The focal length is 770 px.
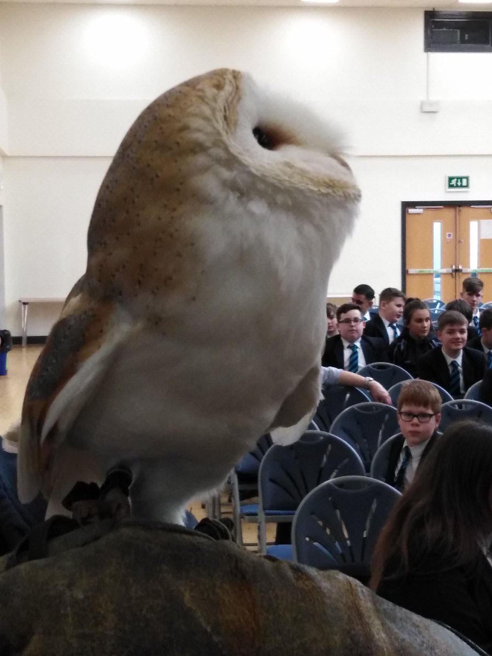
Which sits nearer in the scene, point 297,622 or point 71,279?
point 297,622

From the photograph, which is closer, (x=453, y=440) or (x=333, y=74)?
(x=453, y=440)

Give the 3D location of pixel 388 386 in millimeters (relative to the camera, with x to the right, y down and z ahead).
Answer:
(786, 324, 4277)

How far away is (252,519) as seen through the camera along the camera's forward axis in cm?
280

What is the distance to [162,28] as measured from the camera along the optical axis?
31.9ft

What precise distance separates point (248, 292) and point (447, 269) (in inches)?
387

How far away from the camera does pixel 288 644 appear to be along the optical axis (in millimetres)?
641

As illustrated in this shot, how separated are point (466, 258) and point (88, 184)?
4971 mm

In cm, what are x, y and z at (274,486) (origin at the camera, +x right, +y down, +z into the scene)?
(10, 56, 275)

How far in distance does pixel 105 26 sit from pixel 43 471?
9888 mm

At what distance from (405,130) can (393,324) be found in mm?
5328

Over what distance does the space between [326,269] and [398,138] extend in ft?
32.1

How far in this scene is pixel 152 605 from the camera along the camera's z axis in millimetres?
642

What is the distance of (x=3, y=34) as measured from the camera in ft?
31.8

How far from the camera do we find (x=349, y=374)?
141 inches

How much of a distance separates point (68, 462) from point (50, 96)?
9.82 m

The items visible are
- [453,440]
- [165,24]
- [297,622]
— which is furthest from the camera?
[165,24]

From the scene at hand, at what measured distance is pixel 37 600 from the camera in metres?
0.65

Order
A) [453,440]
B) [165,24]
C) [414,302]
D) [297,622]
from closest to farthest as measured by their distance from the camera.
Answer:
[297,622]
[453,440]
[414,302]
[165,24]

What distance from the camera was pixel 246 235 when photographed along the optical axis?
61 centimetres

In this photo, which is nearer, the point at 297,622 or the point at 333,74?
the point at 297,622

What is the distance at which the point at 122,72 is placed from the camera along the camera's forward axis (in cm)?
977

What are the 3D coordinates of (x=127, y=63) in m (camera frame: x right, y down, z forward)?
(-1.50, -3.33, 9.77)
